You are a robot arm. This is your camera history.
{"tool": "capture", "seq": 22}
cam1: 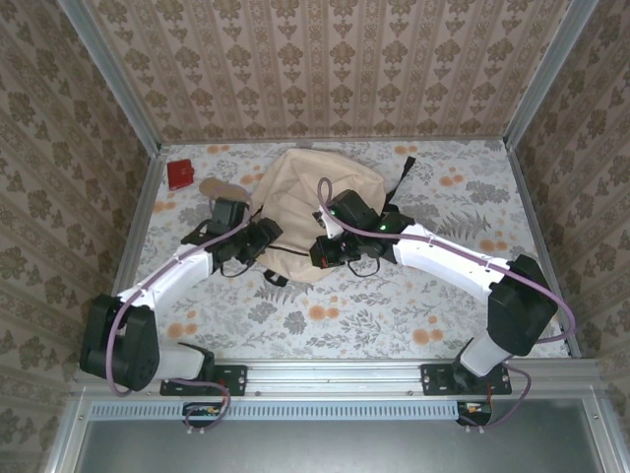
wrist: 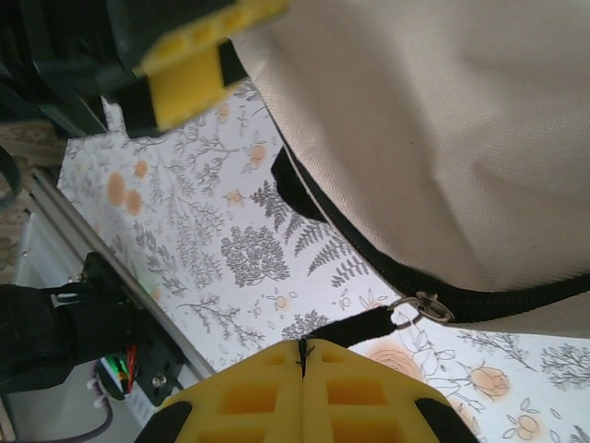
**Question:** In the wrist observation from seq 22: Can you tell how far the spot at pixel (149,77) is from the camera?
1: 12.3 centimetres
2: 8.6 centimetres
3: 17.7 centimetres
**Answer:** 3

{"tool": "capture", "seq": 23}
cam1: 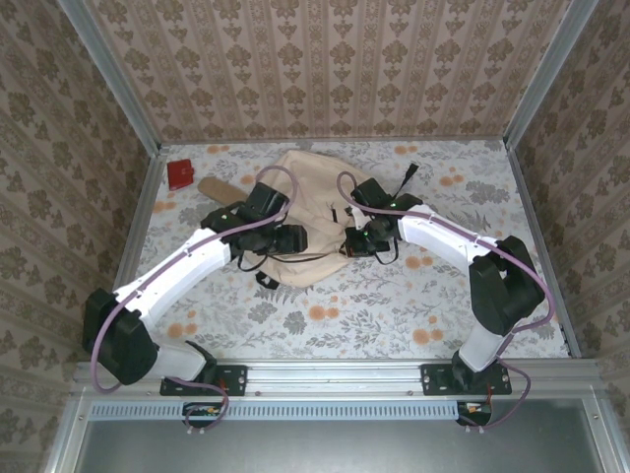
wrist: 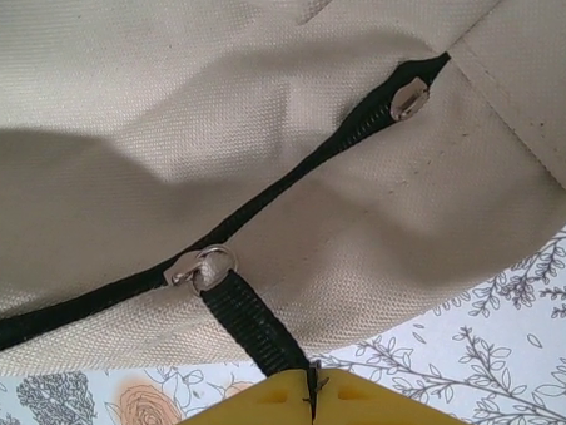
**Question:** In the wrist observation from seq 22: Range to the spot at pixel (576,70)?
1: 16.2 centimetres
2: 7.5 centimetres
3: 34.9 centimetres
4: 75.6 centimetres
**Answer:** 1

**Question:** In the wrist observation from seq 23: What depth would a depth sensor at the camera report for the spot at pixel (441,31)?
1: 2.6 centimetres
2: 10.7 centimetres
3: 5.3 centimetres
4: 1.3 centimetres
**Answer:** 2

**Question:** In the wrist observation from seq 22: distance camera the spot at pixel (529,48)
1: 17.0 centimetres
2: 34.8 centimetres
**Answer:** 1

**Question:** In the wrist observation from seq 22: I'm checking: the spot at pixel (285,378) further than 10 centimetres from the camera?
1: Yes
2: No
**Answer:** 2

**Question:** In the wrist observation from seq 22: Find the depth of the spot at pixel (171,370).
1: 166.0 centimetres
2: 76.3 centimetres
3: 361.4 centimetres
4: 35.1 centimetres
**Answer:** 4

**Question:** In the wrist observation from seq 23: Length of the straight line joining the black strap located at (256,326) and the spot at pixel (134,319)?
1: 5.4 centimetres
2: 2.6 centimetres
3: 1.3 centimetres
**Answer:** 2

